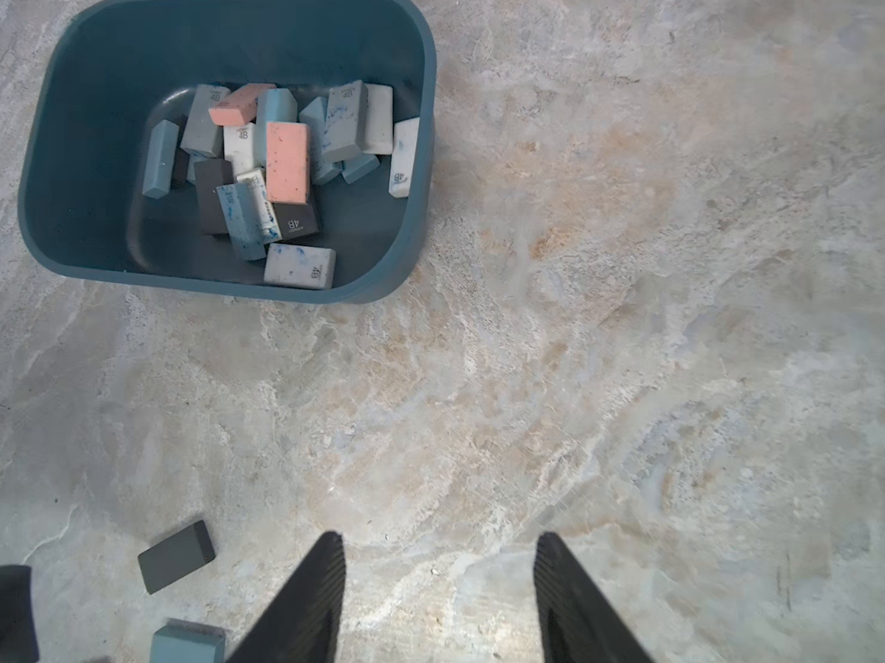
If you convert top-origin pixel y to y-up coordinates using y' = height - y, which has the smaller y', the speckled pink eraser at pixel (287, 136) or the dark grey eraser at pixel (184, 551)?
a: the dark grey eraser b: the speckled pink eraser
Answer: a
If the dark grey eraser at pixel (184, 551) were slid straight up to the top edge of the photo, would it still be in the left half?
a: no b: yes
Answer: b
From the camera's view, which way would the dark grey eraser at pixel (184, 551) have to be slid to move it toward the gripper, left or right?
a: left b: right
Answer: b
